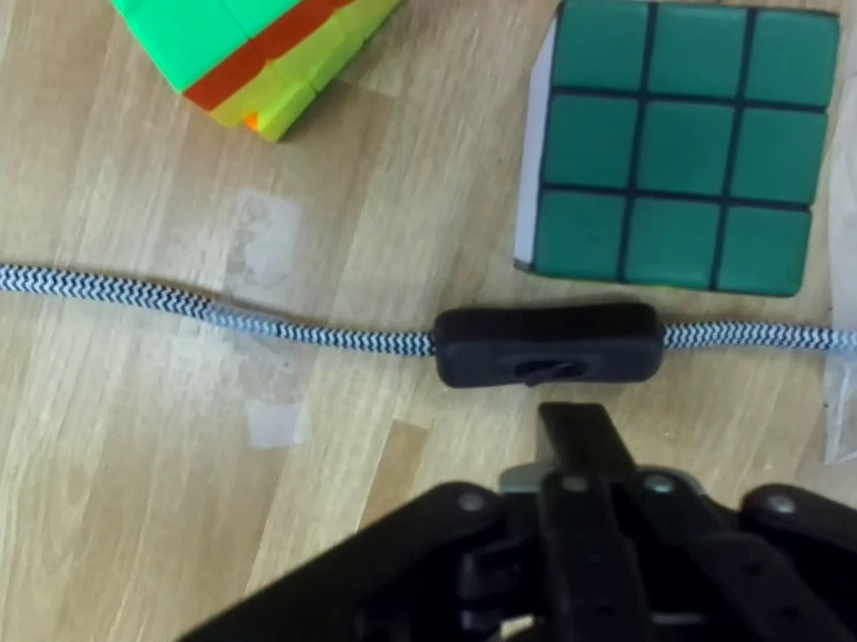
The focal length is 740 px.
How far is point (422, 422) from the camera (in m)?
0.21
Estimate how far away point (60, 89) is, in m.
0.20
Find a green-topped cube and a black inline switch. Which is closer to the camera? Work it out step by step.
Green-topped cube: at (679, 88), depth ~ 14.3 cm
Black inline switch: at (586, 344), depth ~ 18.5 cm
Comparison: 14.3 < 18.5
Closer: green-topped cube
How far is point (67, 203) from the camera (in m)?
0.20
